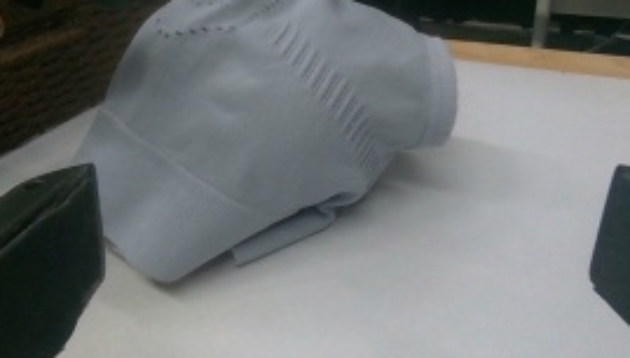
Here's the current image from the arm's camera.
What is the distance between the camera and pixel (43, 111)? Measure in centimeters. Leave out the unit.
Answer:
41.7
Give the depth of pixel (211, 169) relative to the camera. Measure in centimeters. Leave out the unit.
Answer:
23.8
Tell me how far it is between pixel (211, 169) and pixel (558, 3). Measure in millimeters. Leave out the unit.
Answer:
1722
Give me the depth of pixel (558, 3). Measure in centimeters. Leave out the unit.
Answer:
163.9
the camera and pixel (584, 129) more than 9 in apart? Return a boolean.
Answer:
true
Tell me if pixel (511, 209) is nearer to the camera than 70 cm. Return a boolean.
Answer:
true
